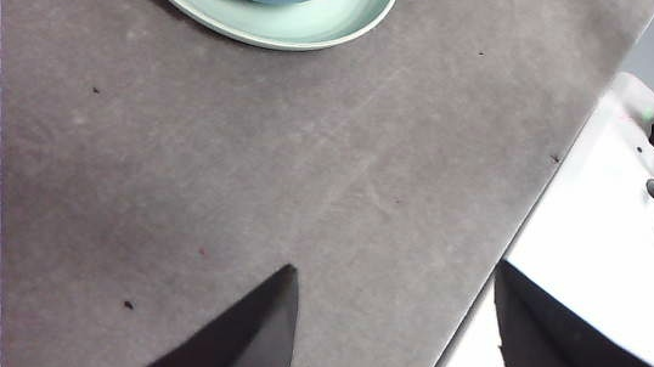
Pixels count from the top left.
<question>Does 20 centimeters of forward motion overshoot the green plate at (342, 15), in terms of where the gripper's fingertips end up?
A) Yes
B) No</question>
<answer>B</answer>
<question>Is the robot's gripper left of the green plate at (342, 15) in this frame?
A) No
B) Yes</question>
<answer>A</answer>
